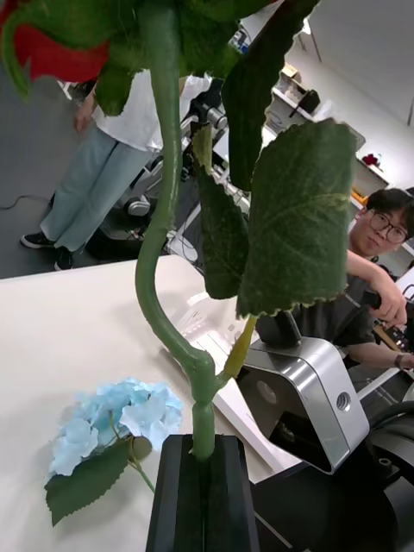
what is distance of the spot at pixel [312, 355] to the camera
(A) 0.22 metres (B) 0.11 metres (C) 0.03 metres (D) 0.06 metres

B

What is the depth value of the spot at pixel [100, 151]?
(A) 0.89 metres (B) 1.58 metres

B

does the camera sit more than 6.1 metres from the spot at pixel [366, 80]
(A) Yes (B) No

B

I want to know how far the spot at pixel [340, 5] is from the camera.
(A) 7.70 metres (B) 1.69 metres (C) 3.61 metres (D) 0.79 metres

C

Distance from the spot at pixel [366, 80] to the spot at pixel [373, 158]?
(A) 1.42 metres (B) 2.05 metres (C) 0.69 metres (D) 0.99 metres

D

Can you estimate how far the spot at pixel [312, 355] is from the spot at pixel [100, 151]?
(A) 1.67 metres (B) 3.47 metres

A

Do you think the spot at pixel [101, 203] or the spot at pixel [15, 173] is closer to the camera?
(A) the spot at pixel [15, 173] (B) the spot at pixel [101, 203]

B

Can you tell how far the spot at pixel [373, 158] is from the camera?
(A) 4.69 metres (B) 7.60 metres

A

